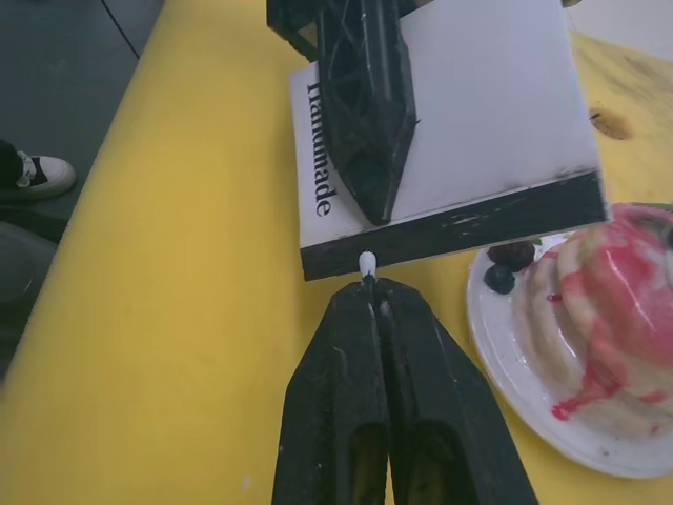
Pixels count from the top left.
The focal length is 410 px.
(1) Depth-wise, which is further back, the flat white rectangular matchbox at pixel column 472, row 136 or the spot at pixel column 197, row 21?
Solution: The spot at pixel column 197, row 21.
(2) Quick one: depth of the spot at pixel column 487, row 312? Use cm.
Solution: 18.4 centimeters.
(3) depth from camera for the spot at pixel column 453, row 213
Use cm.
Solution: 10.7 centimeters.
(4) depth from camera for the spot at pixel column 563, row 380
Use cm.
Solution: 16.0 centimeters.
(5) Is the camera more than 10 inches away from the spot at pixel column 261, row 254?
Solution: No.
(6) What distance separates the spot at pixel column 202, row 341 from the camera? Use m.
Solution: 0.155 meters.
